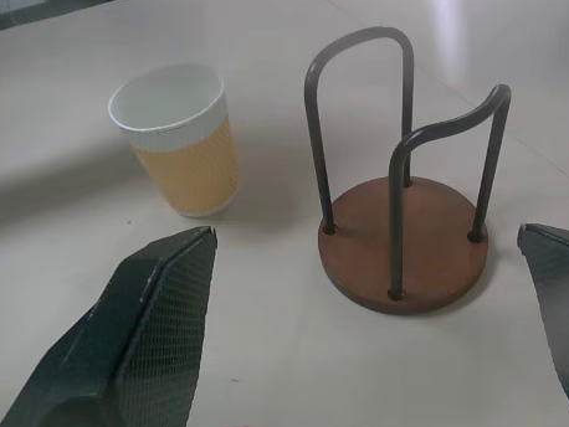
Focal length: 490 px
What's the depth of pixel (324, 292) in this frame?
Around 0.286 meters.
closest to cam between pixel (362, 196) and pixel (341, 418)?
Pixel (341, 418).
Pixel (557, 308) — depth?
Around 0.085 meters.
Depth estimate for pixel (311, 276), please.
Around 0.296 meters.
Depth of pixel (275, 267) from the viewer?
Around 0.304 meters.
What's the range from the camera to pixel (424, 209)?
Around 0.308 meters.
Kindly provide the distance between pixel (324, 292) and pixel (275, 267).
Around 0.037 meters.
